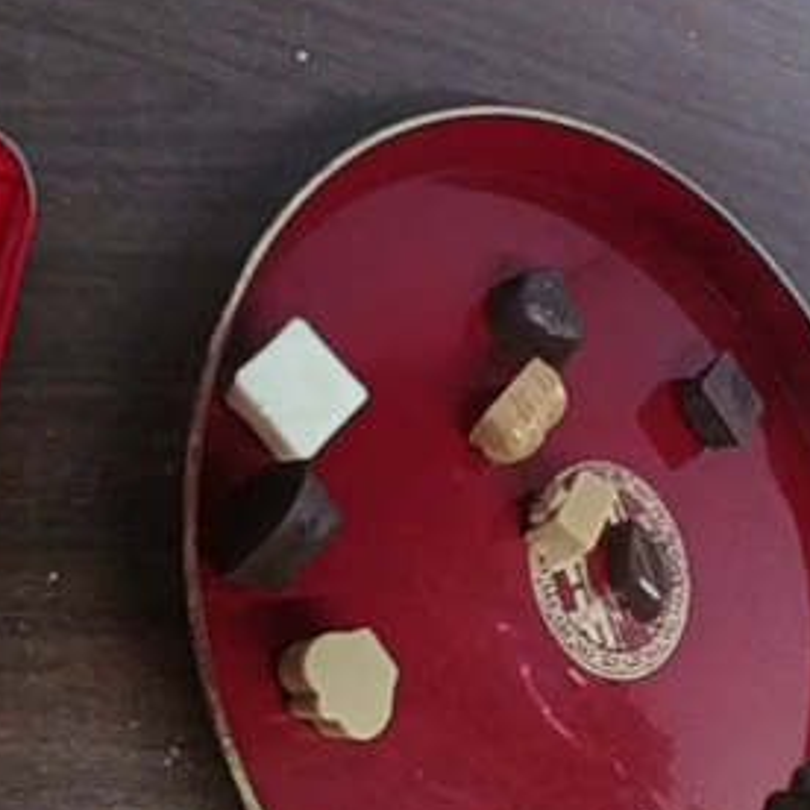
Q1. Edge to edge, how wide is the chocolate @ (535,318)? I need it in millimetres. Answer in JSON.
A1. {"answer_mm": 26}

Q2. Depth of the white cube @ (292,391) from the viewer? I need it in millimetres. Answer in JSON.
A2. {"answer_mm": 242}

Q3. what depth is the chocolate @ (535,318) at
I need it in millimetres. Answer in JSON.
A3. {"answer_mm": 298}

